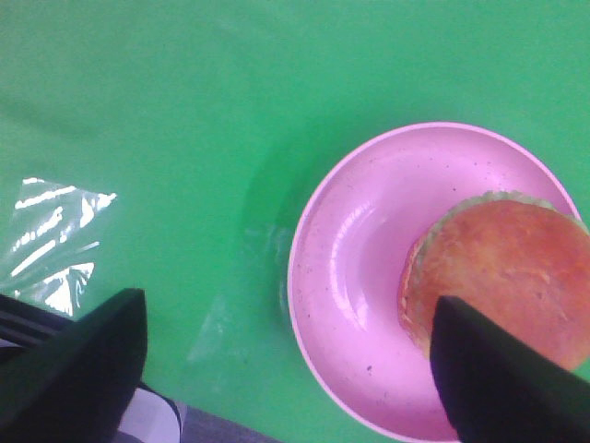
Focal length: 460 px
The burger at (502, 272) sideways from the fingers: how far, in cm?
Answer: 10.6 to the right
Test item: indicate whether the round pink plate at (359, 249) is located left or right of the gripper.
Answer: right
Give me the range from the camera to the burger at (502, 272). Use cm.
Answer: 23.2
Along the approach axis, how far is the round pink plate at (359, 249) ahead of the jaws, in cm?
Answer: 18.4
